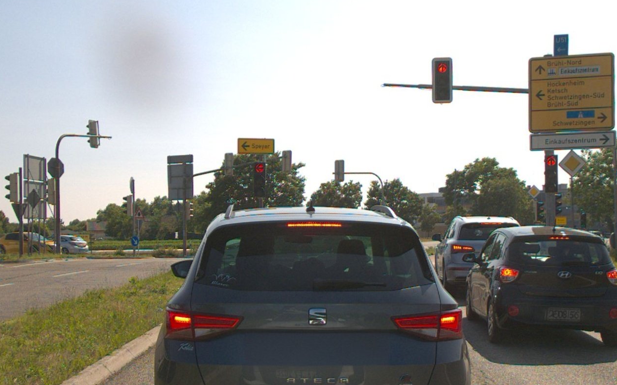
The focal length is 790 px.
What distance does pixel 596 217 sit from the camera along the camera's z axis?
66.9 m

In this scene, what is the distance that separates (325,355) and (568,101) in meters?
22.5

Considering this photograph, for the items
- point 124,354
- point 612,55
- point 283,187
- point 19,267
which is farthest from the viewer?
point 283,187

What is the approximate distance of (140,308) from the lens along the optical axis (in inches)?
474

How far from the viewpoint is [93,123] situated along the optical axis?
4020cm

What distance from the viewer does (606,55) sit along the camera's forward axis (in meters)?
24.5

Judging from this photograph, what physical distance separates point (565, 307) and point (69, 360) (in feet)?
19.7

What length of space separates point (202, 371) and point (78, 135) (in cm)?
3591

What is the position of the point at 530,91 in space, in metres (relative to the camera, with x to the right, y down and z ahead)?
(6.93, -3.00, 25.12)

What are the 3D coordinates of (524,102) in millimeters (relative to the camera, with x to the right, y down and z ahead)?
(6757, -2667, 25110)

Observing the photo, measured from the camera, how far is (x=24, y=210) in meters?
32.4

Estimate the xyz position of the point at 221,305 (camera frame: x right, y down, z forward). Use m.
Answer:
(-0.44, 0.55, 3.98)

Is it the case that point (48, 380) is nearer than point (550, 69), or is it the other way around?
point (48, 380)

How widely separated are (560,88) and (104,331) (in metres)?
19.0

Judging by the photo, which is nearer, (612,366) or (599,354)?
(612,366)

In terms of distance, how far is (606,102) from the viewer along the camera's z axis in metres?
24.4

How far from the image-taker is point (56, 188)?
1433 inches

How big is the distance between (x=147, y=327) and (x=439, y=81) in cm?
1679

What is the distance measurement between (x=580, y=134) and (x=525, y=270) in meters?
15.7

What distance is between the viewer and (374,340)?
4044mm

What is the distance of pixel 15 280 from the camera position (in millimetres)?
21555

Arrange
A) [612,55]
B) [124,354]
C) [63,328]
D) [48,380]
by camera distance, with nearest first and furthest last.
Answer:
[48,380]
[124,354]
[63,328]
[612,55]
